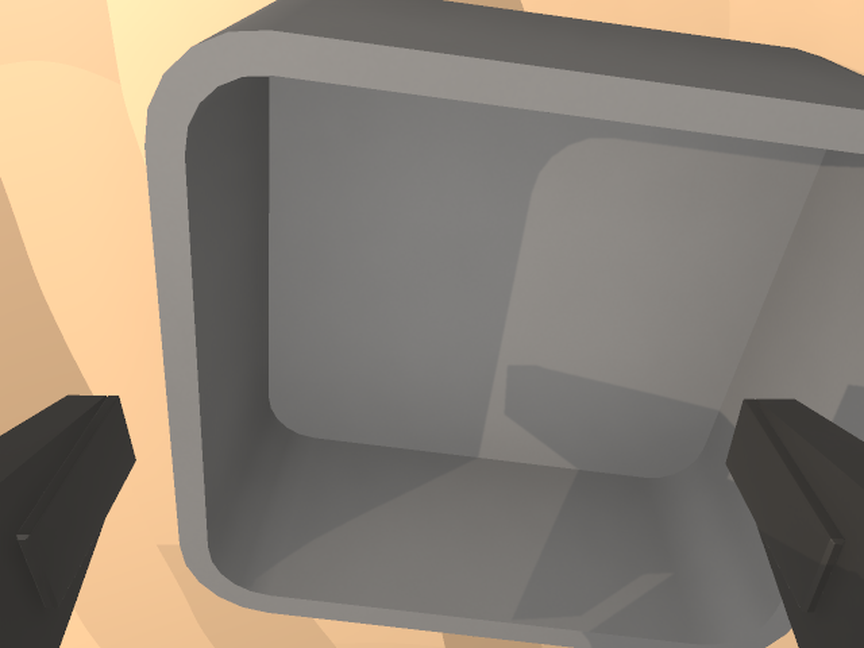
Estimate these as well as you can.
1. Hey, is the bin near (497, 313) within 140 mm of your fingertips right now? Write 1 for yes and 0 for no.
1
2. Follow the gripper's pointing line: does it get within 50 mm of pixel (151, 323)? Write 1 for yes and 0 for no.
0
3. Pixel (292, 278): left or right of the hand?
Left.
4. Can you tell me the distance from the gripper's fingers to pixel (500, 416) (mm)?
Approximately 78 mm.
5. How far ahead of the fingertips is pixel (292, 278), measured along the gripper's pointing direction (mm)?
Approximately 63 mm.
